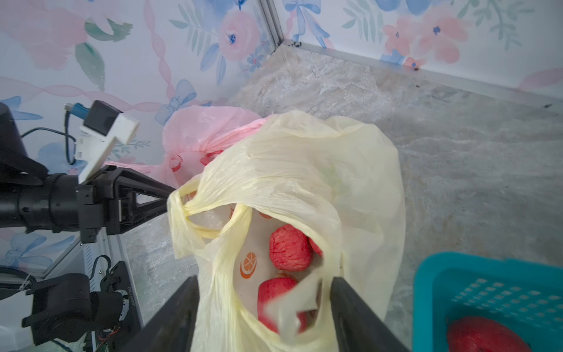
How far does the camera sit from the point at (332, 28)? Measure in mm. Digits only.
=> 495
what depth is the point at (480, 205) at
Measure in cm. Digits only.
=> 27.3
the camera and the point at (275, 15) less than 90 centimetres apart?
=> yes
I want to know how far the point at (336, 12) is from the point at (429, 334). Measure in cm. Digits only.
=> 56.4
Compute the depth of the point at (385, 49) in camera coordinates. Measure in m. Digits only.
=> 0.433
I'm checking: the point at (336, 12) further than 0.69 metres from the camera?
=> no
